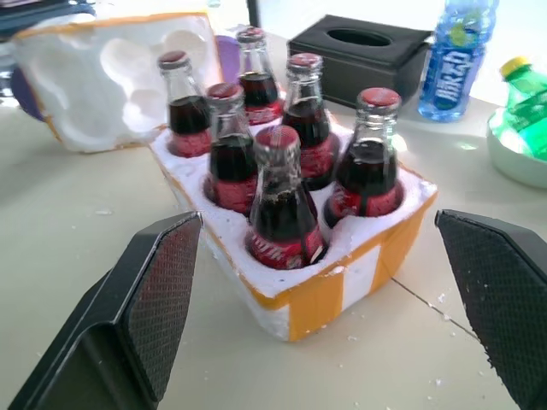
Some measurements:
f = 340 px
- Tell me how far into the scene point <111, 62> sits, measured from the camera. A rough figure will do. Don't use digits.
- four hundred forty-two millimetres
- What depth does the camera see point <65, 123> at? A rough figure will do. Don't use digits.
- four hundred seventy-eight millimetres
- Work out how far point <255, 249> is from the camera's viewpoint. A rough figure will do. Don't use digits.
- two hundred thirty-five millimetres
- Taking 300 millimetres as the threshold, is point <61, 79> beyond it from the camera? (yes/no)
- yes
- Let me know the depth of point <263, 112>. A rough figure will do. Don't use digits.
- three hundred sixty millimetres
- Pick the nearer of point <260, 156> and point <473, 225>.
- point <473, 225>
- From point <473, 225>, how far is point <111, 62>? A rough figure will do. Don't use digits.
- four hundred eighty-three millimetres
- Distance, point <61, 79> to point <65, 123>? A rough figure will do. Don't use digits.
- sixty-three millimetres
